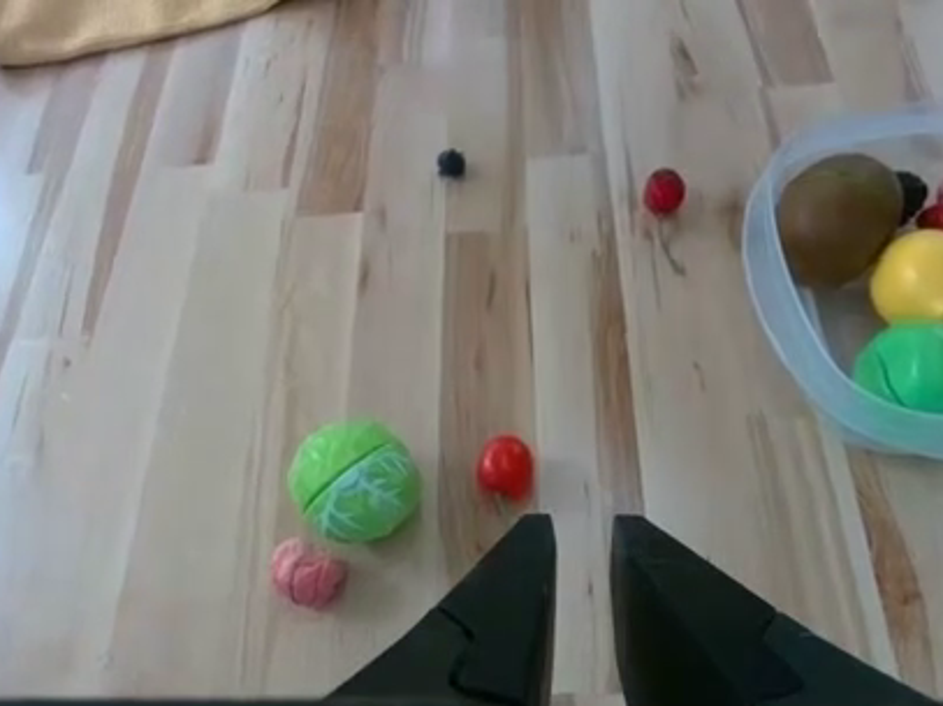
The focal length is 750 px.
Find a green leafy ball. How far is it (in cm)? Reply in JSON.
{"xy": [353, 473], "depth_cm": 27.9}
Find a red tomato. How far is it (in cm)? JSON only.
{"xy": [503, 473], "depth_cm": 30.0}
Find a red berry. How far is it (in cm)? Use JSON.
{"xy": [663, 186], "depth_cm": 36.6}
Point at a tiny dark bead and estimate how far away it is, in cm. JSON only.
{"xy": [452, 160], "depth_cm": 39.3}
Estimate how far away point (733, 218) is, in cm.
37.0
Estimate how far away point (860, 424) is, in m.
0.29
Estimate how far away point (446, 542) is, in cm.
30.4
